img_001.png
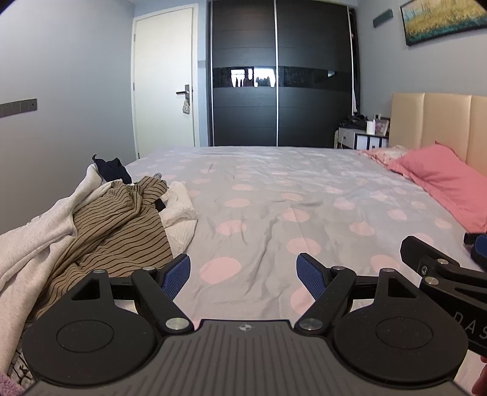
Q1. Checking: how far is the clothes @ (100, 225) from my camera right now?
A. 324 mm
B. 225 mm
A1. A

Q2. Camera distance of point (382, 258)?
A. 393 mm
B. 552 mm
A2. A

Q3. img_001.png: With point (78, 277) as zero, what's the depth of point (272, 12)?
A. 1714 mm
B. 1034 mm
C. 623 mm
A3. A

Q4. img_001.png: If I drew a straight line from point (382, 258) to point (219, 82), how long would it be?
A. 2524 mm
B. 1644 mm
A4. A

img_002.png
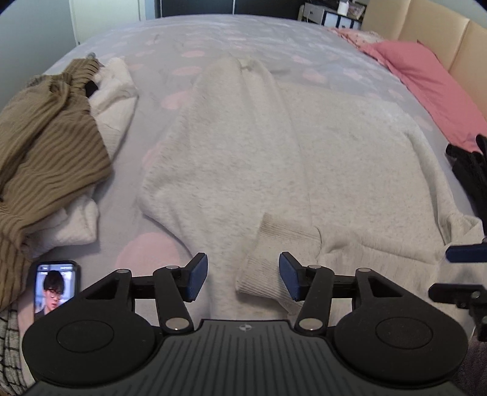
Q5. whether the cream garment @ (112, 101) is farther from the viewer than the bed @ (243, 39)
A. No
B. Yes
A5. A

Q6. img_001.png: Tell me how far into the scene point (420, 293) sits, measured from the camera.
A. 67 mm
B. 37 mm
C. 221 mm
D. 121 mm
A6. A

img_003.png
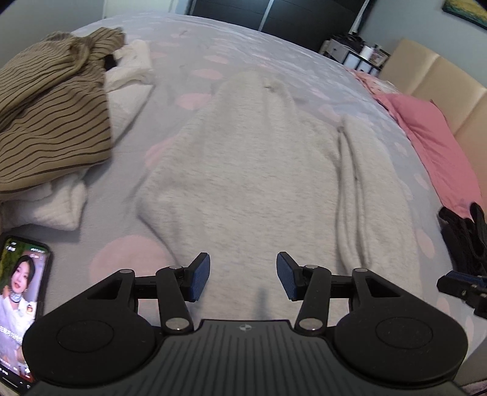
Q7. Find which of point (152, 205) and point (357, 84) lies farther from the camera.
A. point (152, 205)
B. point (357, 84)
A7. B

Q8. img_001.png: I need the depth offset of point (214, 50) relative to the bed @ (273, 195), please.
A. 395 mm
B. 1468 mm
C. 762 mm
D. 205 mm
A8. B

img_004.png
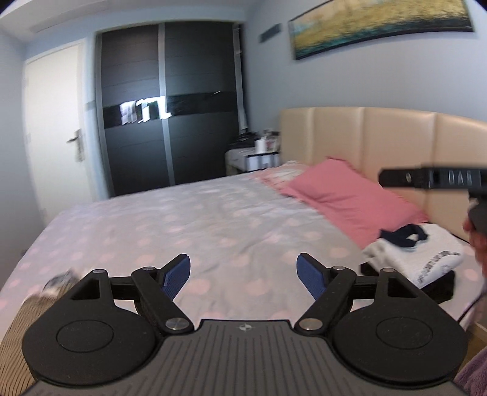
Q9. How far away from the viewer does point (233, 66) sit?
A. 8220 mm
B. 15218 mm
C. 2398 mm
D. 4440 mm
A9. C

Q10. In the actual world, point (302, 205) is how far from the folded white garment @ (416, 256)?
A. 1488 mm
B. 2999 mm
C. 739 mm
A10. C

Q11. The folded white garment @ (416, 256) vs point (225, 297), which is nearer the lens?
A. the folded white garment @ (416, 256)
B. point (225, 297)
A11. A

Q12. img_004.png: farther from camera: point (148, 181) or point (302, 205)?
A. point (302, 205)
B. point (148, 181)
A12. B

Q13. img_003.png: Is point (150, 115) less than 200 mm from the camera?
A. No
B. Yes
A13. A

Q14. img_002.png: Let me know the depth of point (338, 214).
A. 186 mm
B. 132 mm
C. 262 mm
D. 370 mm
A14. C

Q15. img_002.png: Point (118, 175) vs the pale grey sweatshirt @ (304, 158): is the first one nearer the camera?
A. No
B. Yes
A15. B

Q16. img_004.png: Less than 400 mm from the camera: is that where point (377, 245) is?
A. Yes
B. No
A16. B

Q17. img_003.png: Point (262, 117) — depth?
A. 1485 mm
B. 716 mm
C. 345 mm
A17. C

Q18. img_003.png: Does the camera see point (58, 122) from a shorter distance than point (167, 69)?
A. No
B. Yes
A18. B

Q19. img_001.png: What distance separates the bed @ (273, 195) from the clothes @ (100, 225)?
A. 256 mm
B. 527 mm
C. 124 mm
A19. B

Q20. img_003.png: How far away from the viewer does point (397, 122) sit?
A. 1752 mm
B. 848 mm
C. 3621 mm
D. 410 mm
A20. B

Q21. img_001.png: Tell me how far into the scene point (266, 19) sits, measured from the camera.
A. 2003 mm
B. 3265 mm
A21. A

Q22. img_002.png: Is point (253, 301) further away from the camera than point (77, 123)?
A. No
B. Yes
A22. A

